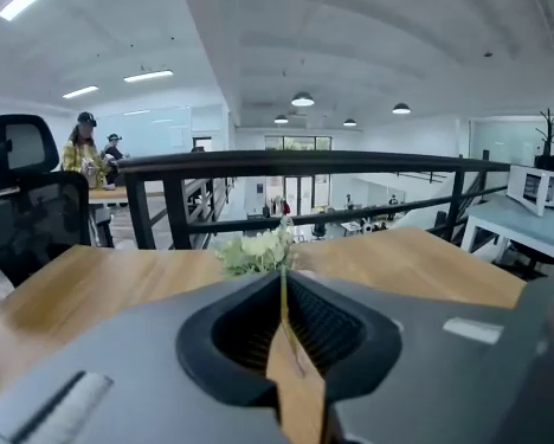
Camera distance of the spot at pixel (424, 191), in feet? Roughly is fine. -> 15 feet
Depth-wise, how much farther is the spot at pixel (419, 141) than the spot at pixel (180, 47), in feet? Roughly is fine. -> 7 feet
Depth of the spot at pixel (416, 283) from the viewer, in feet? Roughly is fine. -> 1 foot
